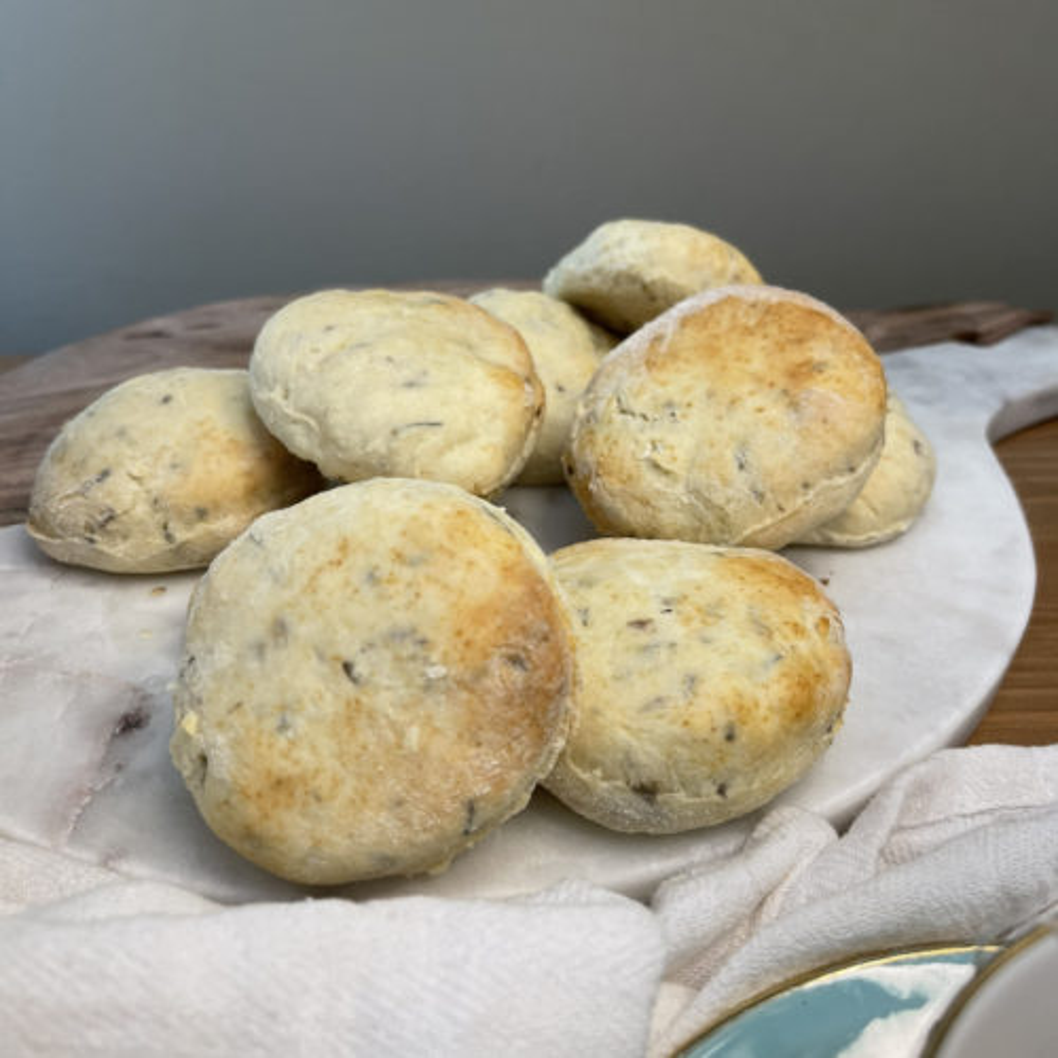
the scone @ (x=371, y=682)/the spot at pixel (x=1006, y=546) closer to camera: the scone @ (x=371, y=682)
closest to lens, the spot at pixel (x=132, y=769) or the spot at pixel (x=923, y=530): the spot at pixel (x=132, y=769)
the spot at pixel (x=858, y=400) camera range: 382 mm
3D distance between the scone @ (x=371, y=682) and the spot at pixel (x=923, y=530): 175 mm
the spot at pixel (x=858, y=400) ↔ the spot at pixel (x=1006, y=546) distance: 68 mm
